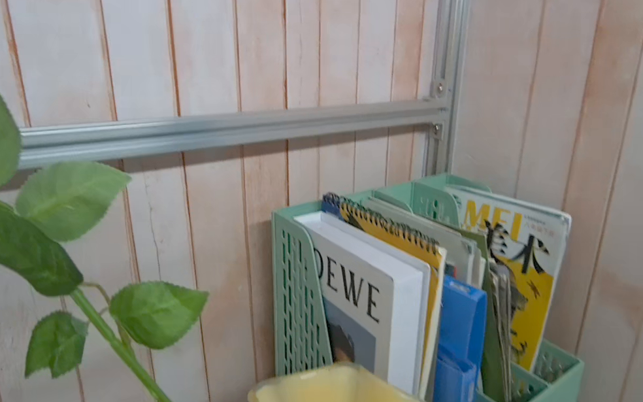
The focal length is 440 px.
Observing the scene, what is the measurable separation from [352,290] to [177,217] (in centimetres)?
22.8

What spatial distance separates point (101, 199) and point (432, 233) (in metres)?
0.38

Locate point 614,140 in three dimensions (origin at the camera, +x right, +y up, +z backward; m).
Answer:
(0.375, 0.071, -0.546)

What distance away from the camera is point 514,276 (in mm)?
602

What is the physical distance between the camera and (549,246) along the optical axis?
0.56m

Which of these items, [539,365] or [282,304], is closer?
[282,304]

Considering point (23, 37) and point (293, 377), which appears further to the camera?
point (23, 37)

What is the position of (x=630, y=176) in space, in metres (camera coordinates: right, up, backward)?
(0.392, 0.028, -0.539)

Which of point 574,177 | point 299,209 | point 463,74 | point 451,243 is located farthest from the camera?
point 463,74

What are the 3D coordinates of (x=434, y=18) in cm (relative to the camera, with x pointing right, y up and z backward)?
(17.5, 26.3, -67.6)

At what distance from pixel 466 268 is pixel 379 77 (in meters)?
0.30

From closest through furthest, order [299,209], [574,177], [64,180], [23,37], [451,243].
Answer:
[64,180] < [23,37] < [451,243] < [299,209] < [574,177]

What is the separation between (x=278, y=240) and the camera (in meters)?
0.53

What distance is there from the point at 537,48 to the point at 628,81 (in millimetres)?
125

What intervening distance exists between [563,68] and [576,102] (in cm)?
4.6

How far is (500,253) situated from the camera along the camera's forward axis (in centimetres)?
61.1

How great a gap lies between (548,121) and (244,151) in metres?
0.42

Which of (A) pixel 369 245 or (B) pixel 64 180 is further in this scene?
(A) pixel 369 245

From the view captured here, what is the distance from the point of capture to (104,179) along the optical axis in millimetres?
208

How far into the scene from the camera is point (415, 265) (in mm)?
399

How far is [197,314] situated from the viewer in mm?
224

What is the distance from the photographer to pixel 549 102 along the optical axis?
60.1 cm

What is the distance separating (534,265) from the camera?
22.91 inches
